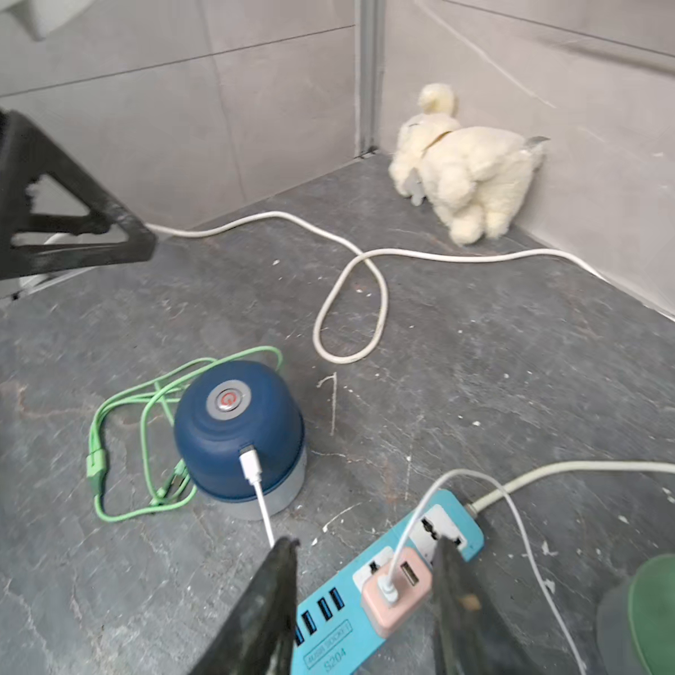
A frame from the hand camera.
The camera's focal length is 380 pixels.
<question>In gripper-forward terms, how far away is the pink adapter at pixel (394,589) from the tips? Report lengths in centimetres.</question>
<answer>7.4cm</answer>
<question>Relative to my fingertips, how far to the side is the pink adapter at pixel (394,589)? Report lengths in centimetres.</question>
<answer>Right by 1.4cm</answer>
<question>need the TCP aimed at the pink adapter at pixel (394,589), camera frame up or down?</question>
<answer>Down</answer>
<question>How much do the fingers need to go left or right to get in line with the navy blue meat grinder at pixel (238,429)? Report lengths in centimetres.</question>
<answer>Left by 8.7cm</answer>
